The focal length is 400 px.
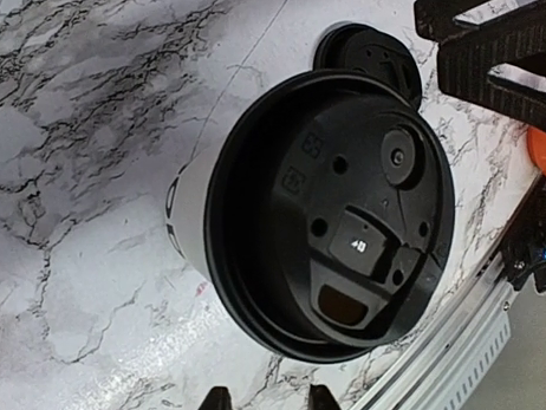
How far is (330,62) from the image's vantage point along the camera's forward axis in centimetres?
24.2

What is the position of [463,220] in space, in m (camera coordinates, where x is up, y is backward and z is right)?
(-0.014, -0.326, 0.169)

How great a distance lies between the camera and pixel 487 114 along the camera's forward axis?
35.1cm

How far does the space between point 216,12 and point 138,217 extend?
0.13 meters

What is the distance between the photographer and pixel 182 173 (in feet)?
0.65

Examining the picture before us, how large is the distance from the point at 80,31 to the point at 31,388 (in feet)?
0.61

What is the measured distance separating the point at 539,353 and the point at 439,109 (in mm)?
382

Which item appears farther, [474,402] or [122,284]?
[474,402]

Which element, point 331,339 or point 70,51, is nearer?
point 331,339

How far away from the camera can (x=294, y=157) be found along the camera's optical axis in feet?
0.32

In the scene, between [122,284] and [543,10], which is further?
[122,284]

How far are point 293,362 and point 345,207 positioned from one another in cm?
16.9

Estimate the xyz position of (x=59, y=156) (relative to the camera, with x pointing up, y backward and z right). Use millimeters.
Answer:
(23, -175, -104)

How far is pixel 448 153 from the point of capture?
1.032 ft

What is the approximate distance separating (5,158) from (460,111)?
0.35 meters

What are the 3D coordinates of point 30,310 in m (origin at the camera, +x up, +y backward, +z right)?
(-0.053, -0.167, -0.119)

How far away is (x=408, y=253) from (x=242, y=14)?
0.18m

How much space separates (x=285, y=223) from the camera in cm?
9.6

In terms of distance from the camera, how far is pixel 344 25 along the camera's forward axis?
0.26 meters

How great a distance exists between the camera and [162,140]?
20.1 cm

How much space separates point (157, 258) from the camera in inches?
7.87

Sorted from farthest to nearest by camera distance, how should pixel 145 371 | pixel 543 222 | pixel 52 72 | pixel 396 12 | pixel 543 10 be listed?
pixel 543 222 > pixel 396 12 > pixel 145 371 > pixel 52 72 > pixel 543 10

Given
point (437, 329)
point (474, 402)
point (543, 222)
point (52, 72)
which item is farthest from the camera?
point (543, 222)
